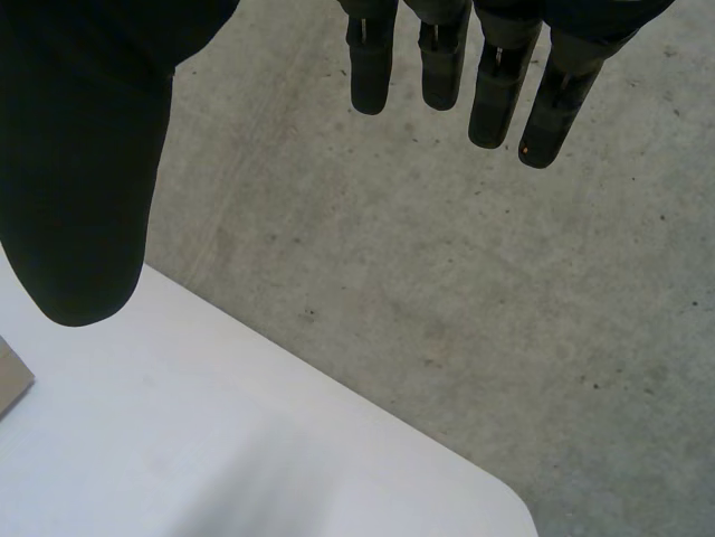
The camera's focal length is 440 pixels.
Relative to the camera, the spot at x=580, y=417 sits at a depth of 671 millimeters.
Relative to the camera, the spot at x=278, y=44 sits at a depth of 668 millimeters.
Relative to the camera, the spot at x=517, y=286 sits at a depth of 660 millimeters.
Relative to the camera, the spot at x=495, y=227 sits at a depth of 655 millimeters.
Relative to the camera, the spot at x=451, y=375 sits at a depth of 695 millimeters.
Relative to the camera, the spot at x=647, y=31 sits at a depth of 588 millimeters.
